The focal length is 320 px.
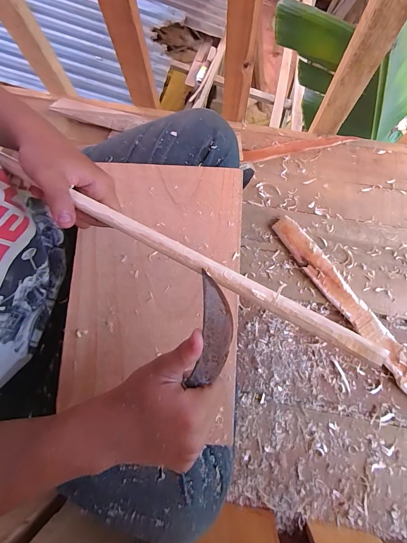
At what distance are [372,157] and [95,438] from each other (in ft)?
2.279

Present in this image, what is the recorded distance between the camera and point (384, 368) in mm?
592

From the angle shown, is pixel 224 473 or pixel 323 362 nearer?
pixel 224 473

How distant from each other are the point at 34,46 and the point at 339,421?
2.892ft

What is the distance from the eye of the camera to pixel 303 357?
0.610 m

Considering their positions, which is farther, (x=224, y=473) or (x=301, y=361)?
(x=301, y=361)

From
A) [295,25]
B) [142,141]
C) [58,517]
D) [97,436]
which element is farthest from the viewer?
[295,25]

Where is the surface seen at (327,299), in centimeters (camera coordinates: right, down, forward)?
(23.8, 4.5, 60.8)

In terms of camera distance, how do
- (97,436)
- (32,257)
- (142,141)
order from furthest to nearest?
(142,141) > (32,257) > (97,436)

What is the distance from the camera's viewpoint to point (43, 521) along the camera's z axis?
0.502 metres

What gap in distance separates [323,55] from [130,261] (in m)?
0.801

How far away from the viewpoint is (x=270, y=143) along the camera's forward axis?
0.666 meters

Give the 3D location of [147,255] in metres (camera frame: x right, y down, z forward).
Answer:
(-0.067, -0.025, 0.413)

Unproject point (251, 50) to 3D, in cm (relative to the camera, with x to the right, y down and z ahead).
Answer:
(8.4, -38.5, 50.2)

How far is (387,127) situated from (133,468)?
122.1 cm

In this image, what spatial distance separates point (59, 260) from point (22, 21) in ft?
1.483

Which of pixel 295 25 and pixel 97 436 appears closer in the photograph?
pixel 97 436

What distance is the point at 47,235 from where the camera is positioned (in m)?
0.438

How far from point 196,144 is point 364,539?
0.634 metres

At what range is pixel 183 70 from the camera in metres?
1.756

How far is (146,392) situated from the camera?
0.919 feet

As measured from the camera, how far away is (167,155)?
0.437 m

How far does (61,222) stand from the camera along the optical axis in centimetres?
28.8
